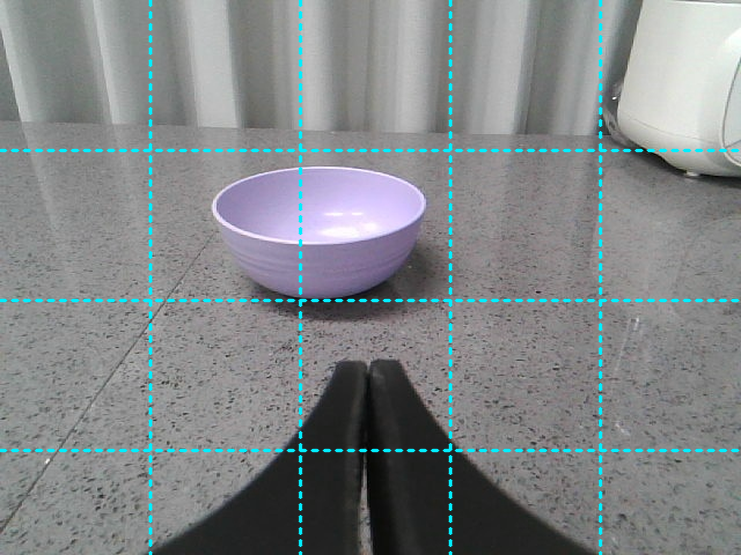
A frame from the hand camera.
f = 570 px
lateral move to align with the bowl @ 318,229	35 mm to the left.
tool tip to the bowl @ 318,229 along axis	302 mm.
